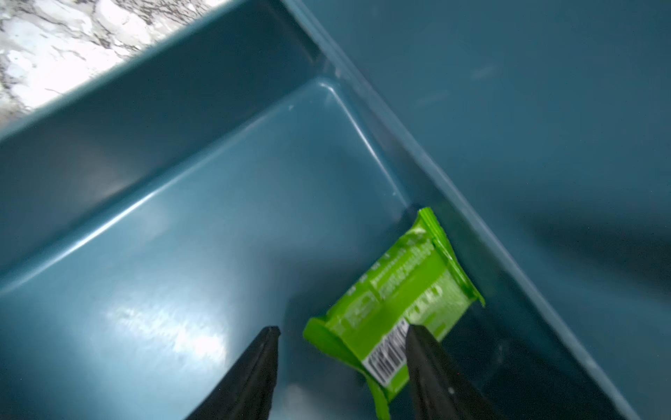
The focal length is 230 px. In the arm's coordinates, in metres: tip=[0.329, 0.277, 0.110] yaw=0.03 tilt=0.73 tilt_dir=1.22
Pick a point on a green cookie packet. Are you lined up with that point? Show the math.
Green cookie packet: at (396, 302)
Spot straight below the gripper: (332, 336)
Offset right in the image ≈ 0.028 m
Offset up in the image ≈ 0.013 m
Image right, in the arm's axes = (cos(yaw), sin(yaw)) = (cos(0.03), sin(0.03)) = (1.000, 0.030)
Image up, in the arm's axes = (-sin(yaw), cos(yaw)) = (-0.030, 1.000)
Move = offset right × image right + offset up × image up = 0.028 × (1.000, 0.030) + 0.013 × (-0.030, 1.000) = (0.028, 0.014) m
Target = tip + move = (0.329, 0.277) + (0.028, 0.014) = (0.357, 0.291) m
Distance to move = √(0.028² + 0.014²) = 0.031 m
Lined up (within 0.02 m)? 0.031 ≥ 0.02, so no
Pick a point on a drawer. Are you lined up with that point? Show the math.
Drawer: at (203, 225)
Spot straight below the gripper: (332, 336)
Offset right in the image ≈ -0.062 m
Offset up in the image ≈ 0.047 m
Image right, in the arm's axes = (cos(yaw), sin(yaw)) = (cos(0.03), sin(0.03)) = (1.000, 0.030)
Image up, in the arm's axes = (-sin(yaw), cos(yaw)) = (-0.030, 1.000)
Move = offset right × image right + offset up × image up = -0.062 × (1.000, 0.030) + 0.047 × (-0.030, 1.000) = (-0.063, 0.045) m
Target = tip + move = (0.329, 0.277) + (-0.063, 0.045) = (0.266, 0.322) m
Distance to move = √((-0.063)² + 0.045²) = 0.077 m
Lined up (within 0.02 m)? 0.077 ≥ 0.02, so no
